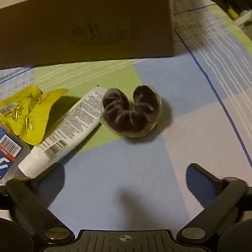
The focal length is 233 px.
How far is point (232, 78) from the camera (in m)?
0.252
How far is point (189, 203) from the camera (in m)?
0.195
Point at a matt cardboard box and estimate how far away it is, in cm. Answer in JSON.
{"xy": [76, 33], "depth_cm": 27.5}
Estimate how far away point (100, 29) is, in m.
0.266
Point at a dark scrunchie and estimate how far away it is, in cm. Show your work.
Position in the image: (130, 111)
Endpoints: (101, 111), (162, 111)
Size in the image = 162 − 101 = 61 px
Actual size ≈ 5.9 cm
Depth = focal length × actual size ÷ size in the image = 233 × 5.9 ÷ 61 = 22.5 cm
